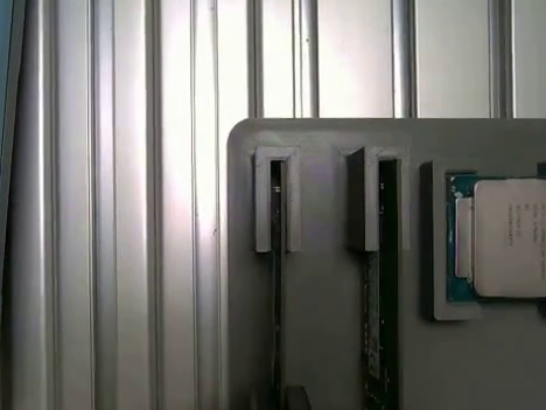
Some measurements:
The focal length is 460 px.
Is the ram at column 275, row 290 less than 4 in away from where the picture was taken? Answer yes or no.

no

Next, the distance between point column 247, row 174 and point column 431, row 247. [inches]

Estimated: 2.8 in.

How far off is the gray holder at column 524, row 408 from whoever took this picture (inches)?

7.0 in, roughly.

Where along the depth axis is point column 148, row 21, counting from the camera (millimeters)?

It's roughly 181 mm from the lens.

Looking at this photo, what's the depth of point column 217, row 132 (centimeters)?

Roughly 18.0 cm.

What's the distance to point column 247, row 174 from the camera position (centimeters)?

Looks like 17.3 cm.

